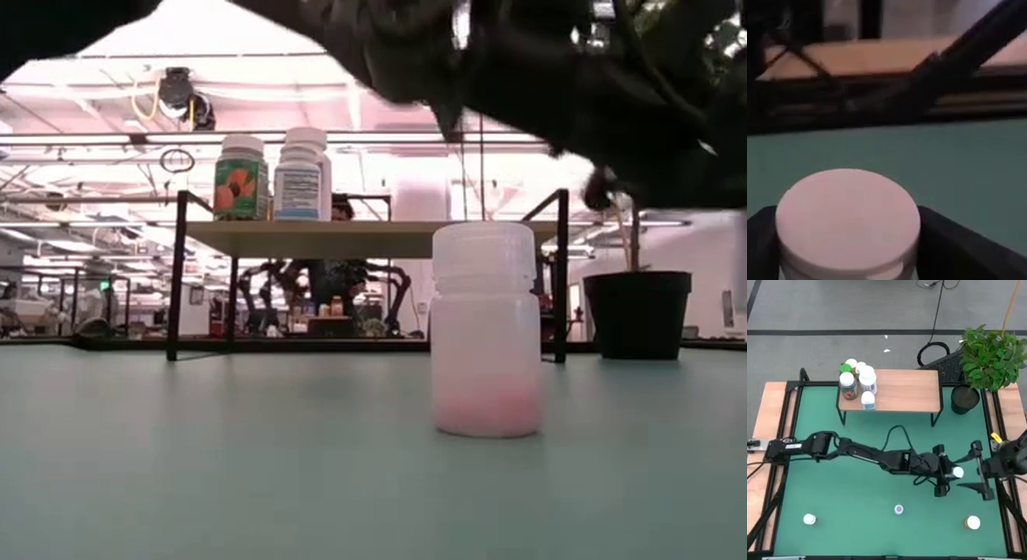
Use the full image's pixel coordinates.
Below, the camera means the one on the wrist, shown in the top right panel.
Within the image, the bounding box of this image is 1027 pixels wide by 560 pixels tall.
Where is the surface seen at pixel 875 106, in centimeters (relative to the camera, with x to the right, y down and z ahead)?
(-1.1, -2.8, 31.0)

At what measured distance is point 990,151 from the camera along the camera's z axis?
11.81 inches

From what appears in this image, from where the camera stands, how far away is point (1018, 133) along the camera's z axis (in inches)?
12.53

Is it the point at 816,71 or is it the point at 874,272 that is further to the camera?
the point at 816,71

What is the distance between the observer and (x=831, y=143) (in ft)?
0.965

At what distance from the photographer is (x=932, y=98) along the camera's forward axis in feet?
1.005

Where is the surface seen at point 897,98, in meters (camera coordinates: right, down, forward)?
(0.007, -0.034, 0.308)

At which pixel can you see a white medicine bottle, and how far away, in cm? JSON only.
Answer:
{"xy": [846, 250], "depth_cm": 8.3}

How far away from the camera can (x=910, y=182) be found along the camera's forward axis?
10.57 inches

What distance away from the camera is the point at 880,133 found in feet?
1.009

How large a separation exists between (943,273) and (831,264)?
2.6 centimetres

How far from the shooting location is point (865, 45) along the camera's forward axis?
45.3cm

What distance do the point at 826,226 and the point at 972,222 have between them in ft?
0.573

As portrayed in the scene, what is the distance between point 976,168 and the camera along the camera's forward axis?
284mm

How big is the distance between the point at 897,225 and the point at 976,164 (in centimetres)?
20.6

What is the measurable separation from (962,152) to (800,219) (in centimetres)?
22.2

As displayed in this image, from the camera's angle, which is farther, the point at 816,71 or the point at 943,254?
the point at 816,71

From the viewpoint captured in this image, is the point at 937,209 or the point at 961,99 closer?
the point at 937,209
